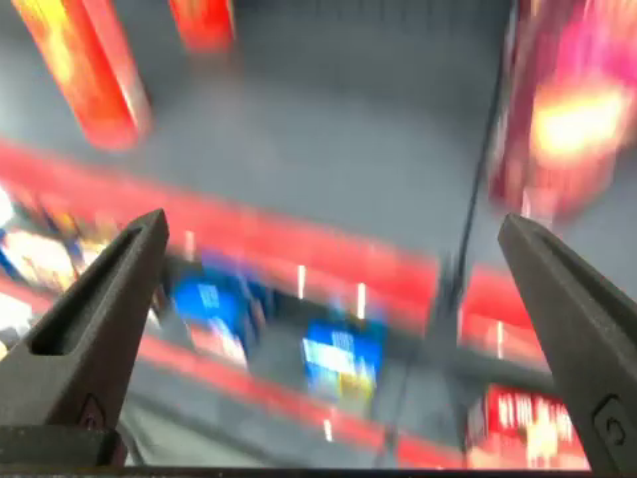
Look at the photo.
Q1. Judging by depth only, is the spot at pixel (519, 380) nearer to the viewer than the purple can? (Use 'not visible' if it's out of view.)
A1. no

